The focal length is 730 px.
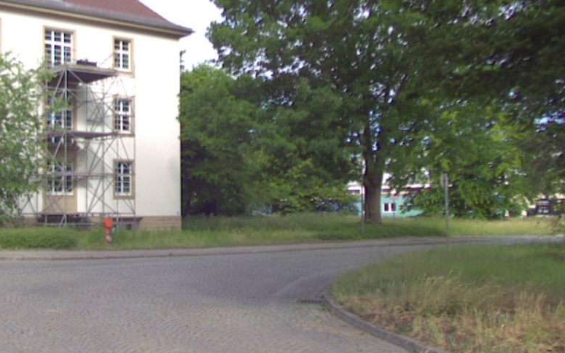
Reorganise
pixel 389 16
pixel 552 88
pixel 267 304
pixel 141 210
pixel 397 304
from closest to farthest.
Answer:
pixel 552 88 < pixel 389 16 < pixel 397 304 < pixel 267 304 < pixel 141 210

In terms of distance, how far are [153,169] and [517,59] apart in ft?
116

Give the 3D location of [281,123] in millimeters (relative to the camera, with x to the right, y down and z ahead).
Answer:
(-164, -2386, 34475)

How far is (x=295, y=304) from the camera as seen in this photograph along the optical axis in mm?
12269

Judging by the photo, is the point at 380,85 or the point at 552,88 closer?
the point at 552,88

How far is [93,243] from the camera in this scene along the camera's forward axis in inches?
1031

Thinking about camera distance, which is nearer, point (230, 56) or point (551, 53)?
point (551, 53)

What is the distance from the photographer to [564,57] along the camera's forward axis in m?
7.91

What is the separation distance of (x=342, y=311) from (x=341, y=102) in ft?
72.3

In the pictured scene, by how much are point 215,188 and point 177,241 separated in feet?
95.9

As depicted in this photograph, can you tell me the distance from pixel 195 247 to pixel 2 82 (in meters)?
10.8

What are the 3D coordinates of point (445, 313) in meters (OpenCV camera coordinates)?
(1.85, 1.57, 9.16)

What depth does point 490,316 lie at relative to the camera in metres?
8.68

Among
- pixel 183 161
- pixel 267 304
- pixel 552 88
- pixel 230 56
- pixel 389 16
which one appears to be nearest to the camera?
pixel 552 88

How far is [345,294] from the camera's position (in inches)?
470

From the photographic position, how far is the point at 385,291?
12766 mm

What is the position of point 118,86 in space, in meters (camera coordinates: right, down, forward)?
(-9.33, -5.05, 40.86)

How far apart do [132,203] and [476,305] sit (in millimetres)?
33875

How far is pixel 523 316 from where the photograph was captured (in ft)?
27.5

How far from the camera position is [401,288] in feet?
39.2

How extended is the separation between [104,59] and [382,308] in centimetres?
3291

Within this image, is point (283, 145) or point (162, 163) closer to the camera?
point (283, 145)

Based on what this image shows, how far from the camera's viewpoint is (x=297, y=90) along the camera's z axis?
37.5 m
